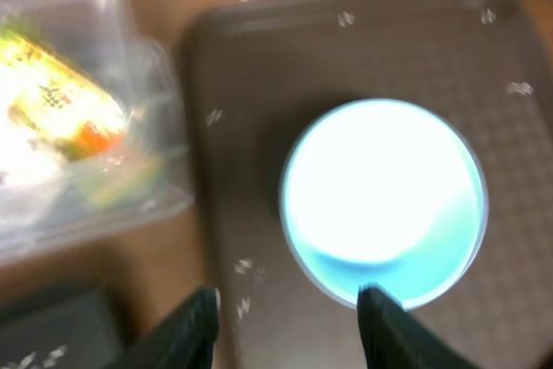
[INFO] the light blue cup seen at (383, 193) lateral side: right
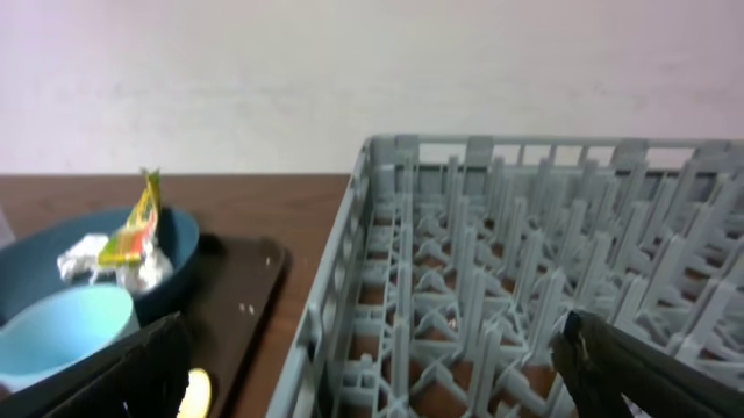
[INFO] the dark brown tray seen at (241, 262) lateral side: left
